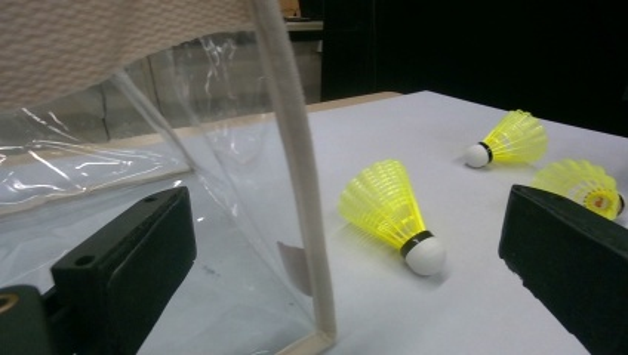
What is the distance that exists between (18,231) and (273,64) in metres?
0.270

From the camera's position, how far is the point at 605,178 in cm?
24.5

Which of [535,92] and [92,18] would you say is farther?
[535,92]

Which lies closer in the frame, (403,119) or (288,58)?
(288,58)

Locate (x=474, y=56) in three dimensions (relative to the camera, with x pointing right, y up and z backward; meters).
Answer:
(0.490, 0.370, -0.976)

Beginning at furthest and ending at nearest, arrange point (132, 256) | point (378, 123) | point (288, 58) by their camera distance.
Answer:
1. point (378, 123)
2. point (288, 58)
3. point (132, 256)

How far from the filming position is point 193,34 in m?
0.090

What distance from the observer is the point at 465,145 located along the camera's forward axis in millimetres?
432

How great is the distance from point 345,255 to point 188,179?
0.182 metres

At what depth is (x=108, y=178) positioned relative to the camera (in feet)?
1.026

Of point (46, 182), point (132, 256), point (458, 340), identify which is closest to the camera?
point (132, 256)

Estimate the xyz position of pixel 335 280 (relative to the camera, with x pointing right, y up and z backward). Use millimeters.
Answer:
(14, -69, -216)

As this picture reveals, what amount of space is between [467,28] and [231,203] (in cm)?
101.1

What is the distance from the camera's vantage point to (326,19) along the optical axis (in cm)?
145.1

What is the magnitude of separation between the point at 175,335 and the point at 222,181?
172mm

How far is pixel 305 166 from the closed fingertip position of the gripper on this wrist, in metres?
0.021

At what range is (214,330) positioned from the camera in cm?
18.0

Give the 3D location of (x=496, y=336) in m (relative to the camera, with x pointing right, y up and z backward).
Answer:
(0.105, -0.091, -0.183)

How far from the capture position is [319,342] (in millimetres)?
170

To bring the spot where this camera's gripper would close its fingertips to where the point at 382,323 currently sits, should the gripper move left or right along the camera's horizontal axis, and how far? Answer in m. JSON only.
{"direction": "right", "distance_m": 0.031}

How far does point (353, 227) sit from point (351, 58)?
136.5 centimetres

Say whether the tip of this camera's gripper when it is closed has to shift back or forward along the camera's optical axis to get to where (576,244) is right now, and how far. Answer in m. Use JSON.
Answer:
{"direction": "back", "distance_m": 0.046}

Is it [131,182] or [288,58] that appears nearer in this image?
[288,58]

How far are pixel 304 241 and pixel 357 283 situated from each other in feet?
0.280

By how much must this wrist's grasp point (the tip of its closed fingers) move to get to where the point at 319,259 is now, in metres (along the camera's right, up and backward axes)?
(-0.007, -0.031, -0.038)

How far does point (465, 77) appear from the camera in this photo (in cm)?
101.8

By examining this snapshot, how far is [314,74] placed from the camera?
1.612 meters
